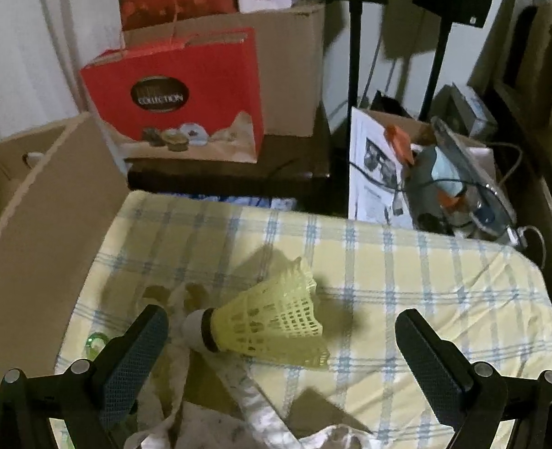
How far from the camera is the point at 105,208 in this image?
0.21m

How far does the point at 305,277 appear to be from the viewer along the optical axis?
0.13m

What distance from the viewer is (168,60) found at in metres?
0.36

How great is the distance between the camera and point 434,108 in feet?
2.56

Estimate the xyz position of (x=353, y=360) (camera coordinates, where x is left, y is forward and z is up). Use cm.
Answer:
(-4.6, 15.2, -8.2)

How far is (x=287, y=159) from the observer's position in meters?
0.52

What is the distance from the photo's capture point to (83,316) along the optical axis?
0.17m

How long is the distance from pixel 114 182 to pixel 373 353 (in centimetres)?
23.9

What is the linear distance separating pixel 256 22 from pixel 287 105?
17.6cm

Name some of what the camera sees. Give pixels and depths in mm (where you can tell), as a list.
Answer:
- white patterned cloth bag [243, 441]: 113 mm
- checked tablecloth [403, 271]: 185 mm
- box wall [28, 244]
- cluttered side table [243, 179]: 510 mm

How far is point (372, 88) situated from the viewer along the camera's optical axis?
0.79 meters

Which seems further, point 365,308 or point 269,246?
point 269,246

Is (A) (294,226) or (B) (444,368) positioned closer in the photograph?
(B) (444,368)

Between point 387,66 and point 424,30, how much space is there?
178 millimetres

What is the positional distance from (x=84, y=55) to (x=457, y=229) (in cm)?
75.6

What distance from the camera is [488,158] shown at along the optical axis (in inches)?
18.22

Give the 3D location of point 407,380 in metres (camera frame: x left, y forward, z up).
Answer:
(-0.080, 0.140, -0.096)
